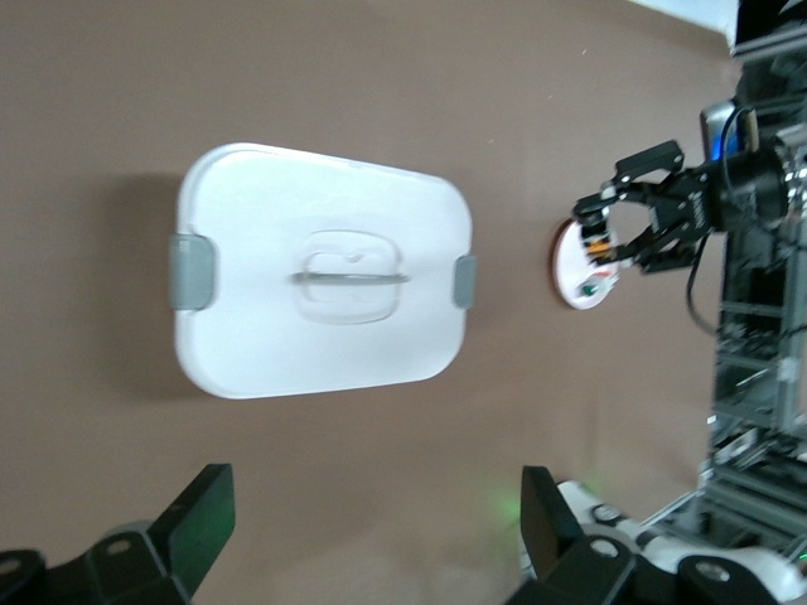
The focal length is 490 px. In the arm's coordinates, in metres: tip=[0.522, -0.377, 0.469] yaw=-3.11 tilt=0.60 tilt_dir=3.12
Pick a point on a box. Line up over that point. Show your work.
Box: at (322, 270)
Going straight down, the gripper lands at: (190, 346)
Gap right in the image ~ 0.127 m
Gap up in the image ~ 0.062 m
Image right, in the arm's axes = (cos(yaw), sin(yaw)) = (cos(-3.11), sin(-3.11)) = (-1.000, -0.032)
Image up, in the arm's axes = (-sin(yaw), cos(yaw)) = (0.032, -1.000)
Move = gap right * image right + gap up * image up = 0.127 * (-1.000, -0.032) + 0.062 * (0.032, -1.000) = (-0.125, -0.066) m
New position = tip + move = (0.522, -0.377) + (-0.125, -0.066) = (0.397, -0.443) m
Distance to move = sqrt((-0.125)**2 + (-0.066)**2) = 0.141 m
Lined up to begin with (within 0.02 m)? 0.141 >= 0.02, so no
